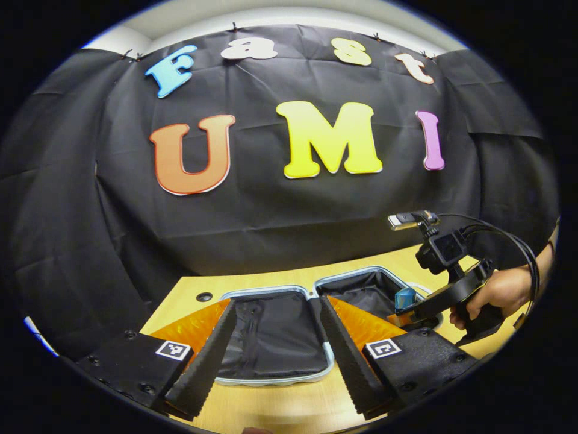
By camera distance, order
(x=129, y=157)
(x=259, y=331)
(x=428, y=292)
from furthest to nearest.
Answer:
(x=129, y=157) > (x=428, y=292) > (x=259, y=331)

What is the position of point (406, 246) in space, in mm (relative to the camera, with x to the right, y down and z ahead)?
(487, 134, 682)

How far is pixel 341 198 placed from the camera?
0.595 meters

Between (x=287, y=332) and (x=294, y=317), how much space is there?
4.7 centimetres

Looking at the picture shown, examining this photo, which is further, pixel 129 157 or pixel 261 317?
pixel 129 157

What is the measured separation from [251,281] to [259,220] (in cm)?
22.0

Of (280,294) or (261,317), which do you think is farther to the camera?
(280,294)

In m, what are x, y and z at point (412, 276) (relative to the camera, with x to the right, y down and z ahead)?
(0.387, 0.206, 0.485)

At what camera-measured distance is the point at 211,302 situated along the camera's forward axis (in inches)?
17.31

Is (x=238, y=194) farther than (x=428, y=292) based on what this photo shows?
Yes

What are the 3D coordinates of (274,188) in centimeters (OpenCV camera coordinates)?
(-4.4, -9.8, 57.3)

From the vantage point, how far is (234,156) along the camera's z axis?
1.803 feet

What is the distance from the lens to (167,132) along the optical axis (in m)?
0.509

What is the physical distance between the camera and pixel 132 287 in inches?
20.71

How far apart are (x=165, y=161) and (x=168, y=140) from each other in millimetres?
87

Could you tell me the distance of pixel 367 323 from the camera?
0.094 meters

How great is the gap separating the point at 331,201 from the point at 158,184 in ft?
1.888

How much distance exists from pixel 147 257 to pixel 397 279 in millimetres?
826

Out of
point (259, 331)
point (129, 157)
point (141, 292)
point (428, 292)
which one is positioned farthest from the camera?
point (141, 292)

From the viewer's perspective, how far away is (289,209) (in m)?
0.590

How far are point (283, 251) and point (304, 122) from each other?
1.568ft

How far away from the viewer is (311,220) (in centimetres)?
60.1

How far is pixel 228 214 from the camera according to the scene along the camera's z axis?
1.895 ft
